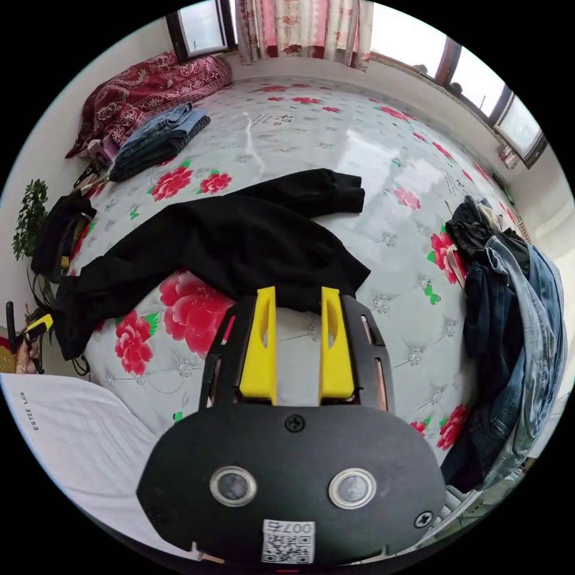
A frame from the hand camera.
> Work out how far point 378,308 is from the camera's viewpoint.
Around 295 millimeters.
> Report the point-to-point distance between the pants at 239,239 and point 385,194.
Around 402 millimeters.
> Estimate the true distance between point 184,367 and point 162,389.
Around 83 millimeters.
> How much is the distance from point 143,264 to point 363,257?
Around 487 millimeters.
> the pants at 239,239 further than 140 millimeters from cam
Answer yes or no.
Yes.
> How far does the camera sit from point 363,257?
Around 320 millimeters.
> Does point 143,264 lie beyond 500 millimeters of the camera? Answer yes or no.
No.
